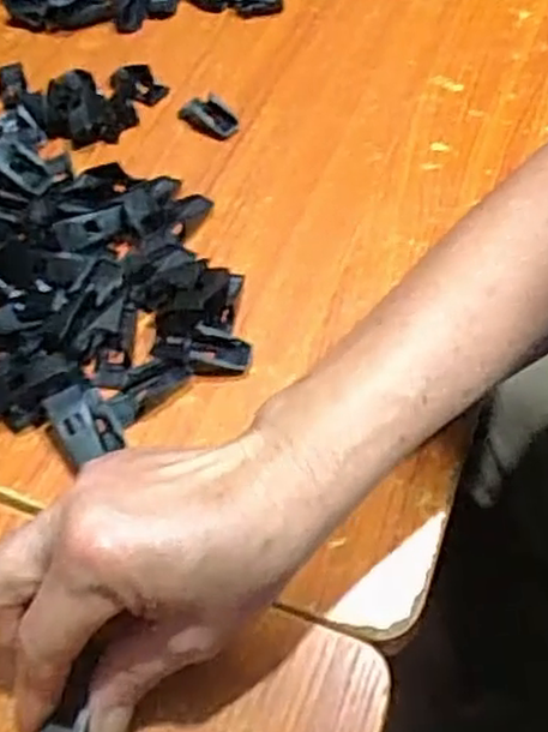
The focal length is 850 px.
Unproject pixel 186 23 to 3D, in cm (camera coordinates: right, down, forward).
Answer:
(-6.3, -24.4, 58.0)

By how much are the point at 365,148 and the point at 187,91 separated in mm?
127

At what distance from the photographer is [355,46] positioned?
0.550m

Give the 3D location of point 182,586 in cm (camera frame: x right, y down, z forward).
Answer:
(-3.0, 7.2, 29.7)

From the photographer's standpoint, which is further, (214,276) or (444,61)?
(444,61)

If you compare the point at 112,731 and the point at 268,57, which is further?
the point at 268,57

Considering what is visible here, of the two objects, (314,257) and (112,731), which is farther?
(314,257)

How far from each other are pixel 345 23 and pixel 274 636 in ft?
1.332

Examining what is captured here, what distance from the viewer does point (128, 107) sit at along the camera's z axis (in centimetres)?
53.0

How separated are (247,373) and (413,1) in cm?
32.5

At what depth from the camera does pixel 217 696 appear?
1.150ft

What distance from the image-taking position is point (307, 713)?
1.125ft

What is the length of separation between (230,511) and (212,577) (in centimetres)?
2.2

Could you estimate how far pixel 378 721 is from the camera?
1.110 feet

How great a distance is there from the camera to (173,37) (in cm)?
56.8

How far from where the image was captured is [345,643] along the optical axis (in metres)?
0.351

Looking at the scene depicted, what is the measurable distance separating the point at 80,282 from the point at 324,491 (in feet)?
0.633

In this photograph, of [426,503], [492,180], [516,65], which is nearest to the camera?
[426,503]

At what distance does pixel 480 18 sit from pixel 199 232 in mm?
260

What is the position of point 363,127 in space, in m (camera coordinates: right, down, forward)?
(0.055, -0.146, 0.503)

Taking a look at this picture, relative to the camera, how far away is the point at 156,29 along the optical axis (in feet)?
1.879

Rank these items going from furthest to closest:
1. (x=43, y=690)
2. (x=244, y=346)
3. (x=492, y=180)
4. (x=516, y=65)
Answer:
(x=516, y=65), (x=492, y=180), (x=244, y=346), (x=43, y=690)

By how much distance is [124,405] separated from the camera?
41.6cm
